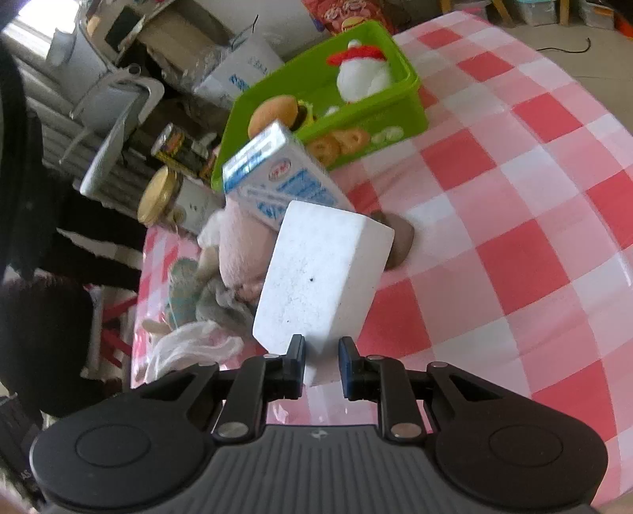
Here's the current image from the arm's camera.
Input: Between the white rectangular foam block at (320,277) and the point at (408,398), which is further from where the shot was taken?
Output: I think the white rectangular foam block at (320,277).
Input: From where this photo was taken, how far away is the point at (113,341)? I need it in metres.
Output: Close to 1.014 metres.
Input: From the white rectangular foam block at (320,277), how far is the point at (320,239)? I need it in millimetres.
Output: Somewhere around 20 millimetres.
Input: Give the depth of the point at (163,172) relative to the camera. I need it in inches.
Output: Somewhere near 13.3 inches.
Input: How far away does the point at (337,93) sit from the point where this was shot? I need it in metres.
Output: It's about 0.356 metres away.
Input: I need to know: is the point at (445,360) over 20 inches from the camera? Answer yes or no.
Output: no
